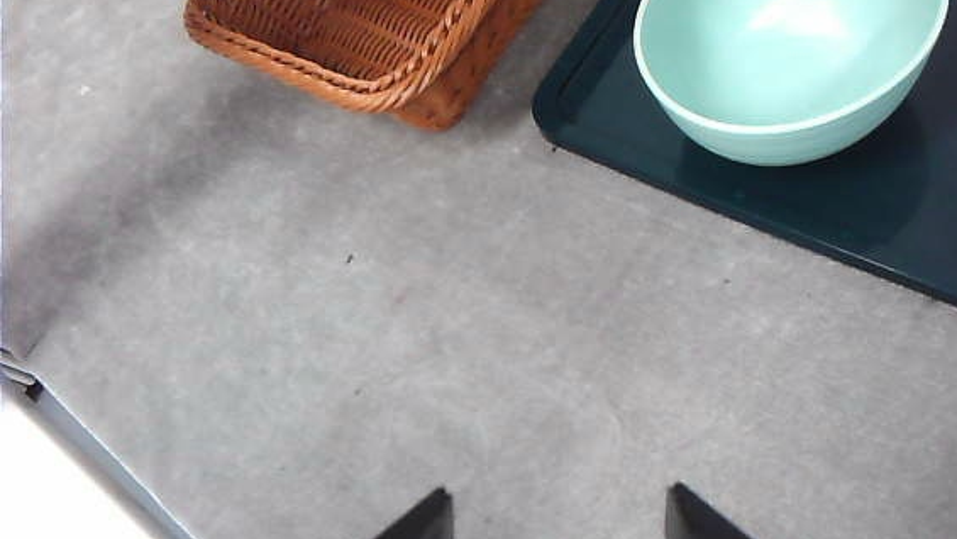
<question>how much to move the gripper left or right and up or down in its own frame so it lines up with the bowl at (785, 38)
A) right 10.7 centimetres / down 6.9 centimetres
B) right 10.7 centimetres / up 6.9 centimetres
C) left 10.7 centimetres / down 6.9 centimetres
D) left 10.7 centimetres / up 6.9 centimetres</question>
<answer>B</answer>
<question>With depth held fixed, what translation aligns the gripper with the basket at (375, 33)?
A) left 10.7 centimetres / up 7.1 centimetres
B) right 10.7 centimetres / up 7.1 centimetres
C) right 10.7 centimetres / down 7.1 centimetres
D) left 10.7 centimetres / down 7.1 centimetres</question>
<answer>A</answer>
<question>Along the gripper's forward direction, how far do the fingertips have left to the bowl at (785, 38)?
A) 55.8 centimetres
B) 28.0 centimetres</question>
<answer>B</answer>
